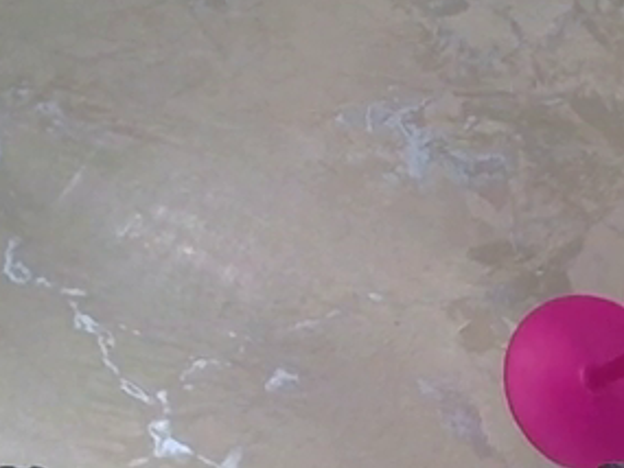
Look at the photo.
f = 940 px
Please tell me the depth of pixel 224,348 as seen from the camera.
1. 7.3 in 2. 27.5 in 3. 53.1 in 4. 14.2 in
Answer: 4. 14.2 in
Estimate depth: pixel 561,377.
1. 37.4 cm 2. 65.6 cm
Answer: 1. 37.4 cm
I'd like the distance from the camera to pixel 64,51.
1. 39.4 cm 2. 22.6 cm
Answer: 1. 39.4 cm
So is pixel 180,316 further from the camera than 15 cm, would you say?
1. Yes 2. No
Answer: 1. Yes
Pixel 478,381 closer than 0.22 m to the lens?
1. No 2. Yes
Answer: 1. No
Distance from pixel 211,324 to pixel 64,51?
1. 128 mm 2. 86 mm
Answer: 1. 128 mm
